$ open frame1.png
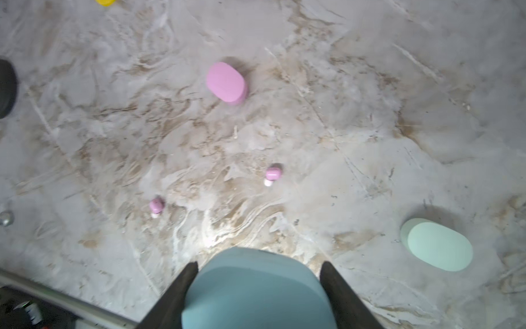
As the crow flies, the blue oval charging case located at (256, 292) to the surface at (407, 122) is 25.3 cm.
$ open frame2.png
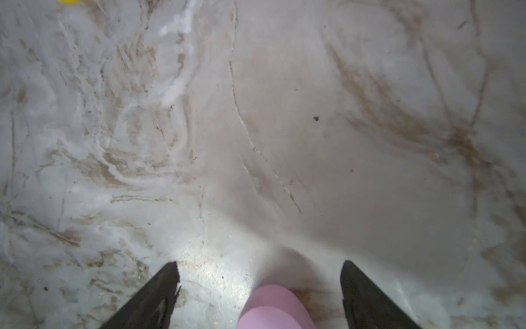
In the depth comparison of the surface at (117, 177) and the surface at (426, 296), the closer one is the surface at (426, 296).
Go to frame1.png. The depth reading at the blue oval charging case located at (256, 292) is 7.2 cm.
